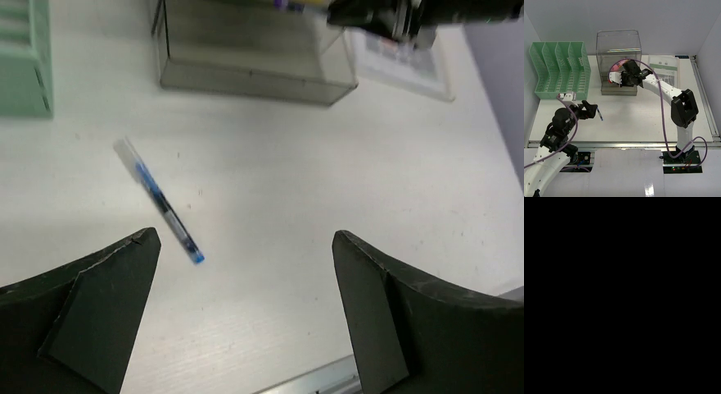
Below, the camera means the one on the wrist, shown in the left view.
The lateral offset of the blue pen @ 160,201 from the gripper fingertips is 8.3 centimeters left.
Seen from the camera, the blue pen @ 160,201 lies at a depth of 29.5 centimeters.
